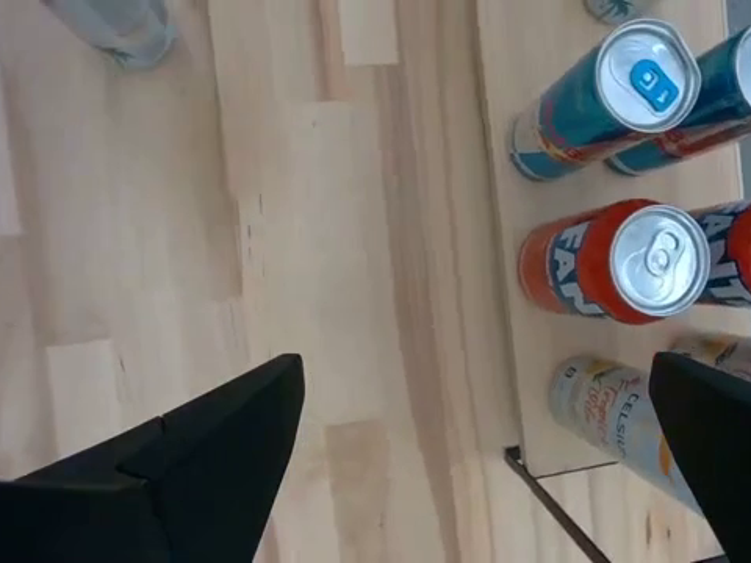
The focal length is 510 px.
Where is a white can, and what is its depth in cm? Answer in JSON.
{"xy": [601, 404], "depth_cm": 29.5}
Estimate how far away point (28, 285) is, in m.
0.346
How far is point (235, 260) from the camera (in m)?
0.371
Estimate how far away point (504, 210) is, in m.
0.362
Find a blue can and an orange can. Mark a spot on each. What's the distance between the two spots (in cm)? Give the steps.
Blue can: pixel (621, 96), depth ≈ 23.1 cm
Orange can: pixel (615, 263), depth ≈ 24.5 cm
Gap in the image plane ≈ 7.6 cm
Depth gap = 24.5 − 23.1 = 1.4 cm
Total distance = √(gap in the image plane² + depth gap²) = √(7.6² + 1.4²) = 7.7 cm
